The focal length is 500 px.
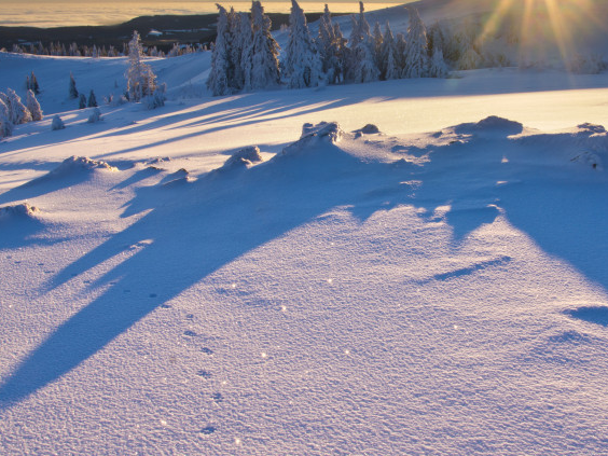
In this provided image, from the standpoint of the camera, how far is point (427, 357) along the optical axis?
237cm

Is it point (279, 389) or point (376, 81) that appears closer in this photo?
point (279, 389)

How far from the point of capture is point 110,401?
2405mm

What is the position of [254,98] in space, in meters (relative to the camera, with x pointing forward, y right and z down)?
(21.65, -2.02, -5.60)

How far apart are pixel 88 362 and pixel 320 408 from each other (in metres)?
1.27

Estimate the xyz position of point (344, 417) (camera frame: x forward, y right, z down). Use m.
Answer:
(2.09, 0.18, 0.77)

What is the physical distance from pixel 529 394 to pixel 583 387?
24 centimetres

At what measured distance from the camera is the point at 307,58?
2598cm

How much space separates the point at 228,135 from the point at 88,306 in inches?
295

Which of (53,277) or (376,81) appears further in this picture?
(376,81)

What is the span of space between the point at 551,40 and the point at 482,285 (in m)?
33.0

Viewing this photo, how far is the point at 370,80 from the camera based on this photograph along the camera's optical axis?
26.8 m

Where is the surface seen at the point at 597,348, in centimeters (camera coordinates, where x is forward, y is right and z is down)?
(225, 140, 58)

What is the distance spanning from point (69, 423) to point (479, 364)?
5.85 feet

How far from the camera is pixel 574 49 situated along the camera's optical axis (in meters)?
27.4

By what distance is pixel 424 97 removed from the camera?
17.0m

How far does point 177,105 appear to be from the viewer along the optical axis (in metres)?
23.1

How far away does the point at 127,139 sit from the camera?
1216cm

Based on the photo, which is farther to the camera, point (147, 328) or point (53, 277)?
point (53, 277)

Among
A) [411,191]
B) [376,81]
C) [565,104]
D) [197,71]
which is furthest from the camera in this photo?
[197,71]

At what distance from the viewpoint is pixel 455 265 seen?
321 cm

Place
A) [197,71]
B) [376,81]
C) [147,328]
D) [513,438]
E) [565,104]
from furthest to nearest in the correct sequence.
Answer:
[197,71]
[376,81]
[565,104]
[147,328]
[513,438]

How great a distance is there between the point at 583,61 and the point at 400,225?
22.6 m
